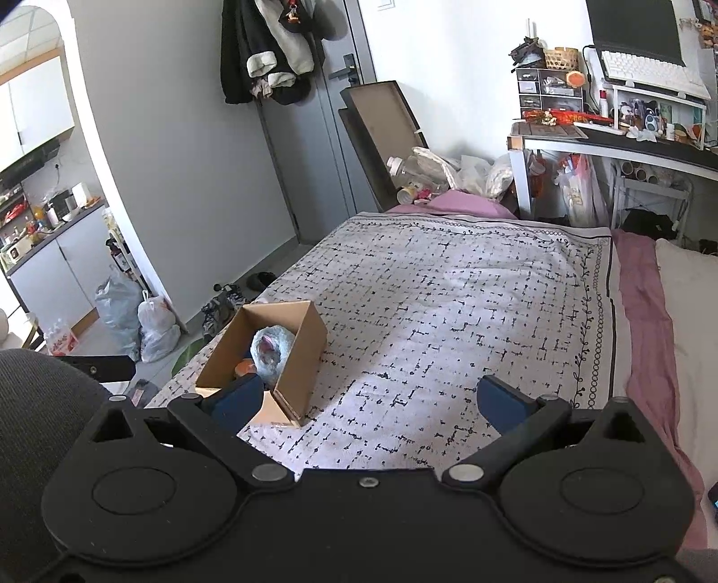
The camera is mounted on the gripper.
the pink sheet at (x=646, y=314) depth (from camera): 17.2 in
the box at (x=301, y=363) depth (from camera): 19.4 in
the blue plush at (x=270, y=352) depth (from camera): 19.2 in
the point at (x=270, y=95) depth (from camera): 53.6 in
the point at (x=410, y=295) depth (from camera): 26.1 in
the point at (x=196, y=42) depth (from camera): 45.4 in
